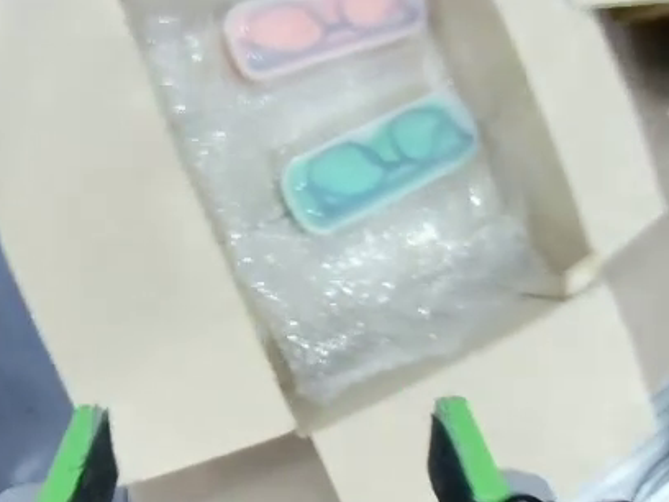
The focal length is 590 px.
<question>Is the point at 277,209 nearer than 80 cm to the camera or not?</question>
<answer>Yes.</answer>
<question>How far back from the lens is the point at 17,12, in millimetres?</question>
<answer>313 mm.</answer>
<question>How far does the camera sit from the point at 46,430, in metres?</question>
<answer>1.134 m.</answer>
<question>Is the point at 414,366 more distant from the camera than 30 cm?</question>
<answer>Yes.</answer>
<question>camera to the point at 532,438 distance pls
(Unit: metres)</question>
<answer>0.372 m.</answer>
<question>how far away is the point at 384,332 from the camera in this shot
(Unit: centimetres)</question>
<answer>42.5 cm.</answer>
